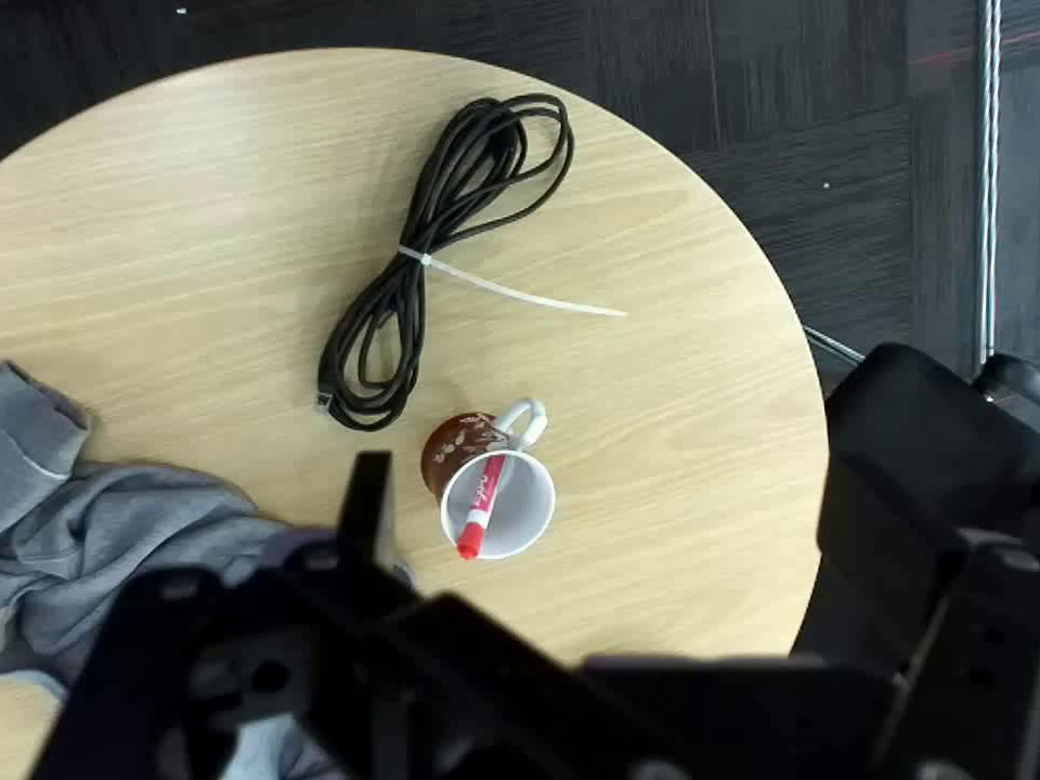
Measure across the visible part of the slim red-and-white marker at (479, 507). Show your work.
True size ≈ 8.5 cm
Edge pixels: (464, 557), (496, 455)
Size in the image = √((496 − 464)² + (557 − 455)²) = 107 px
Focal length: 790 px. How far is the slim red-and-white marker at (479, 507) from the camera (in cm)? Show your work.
Depth = focal length × true size / size in the image = 790 × 8.5 / 107 = 62.8 cm
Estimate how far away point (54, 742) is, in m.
0.082
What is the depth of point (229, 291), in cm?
61.5
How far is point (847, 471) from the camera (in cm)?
14.9
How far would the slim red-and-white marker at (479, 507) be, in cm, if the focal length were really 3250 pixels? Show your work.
Depth = focal length × true size / size in the image = 3250 × 8.5 / 107 = 258.2 cm
